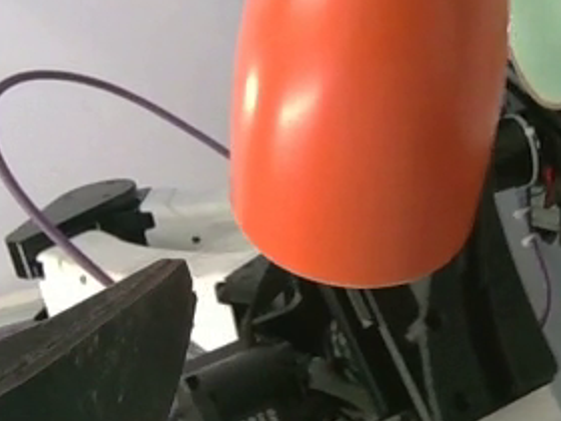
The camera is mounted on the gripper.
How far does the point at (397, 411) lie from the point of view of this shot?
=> 30.4 centimeters.
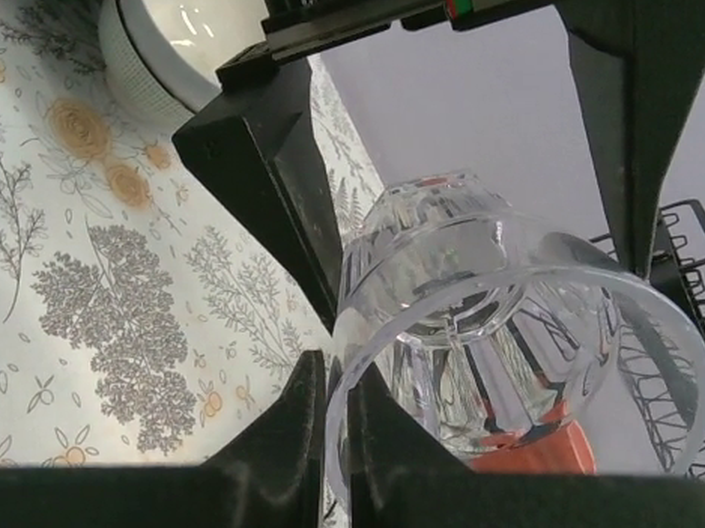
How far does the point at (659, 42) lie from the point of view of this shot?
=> 13.7 centimeters.
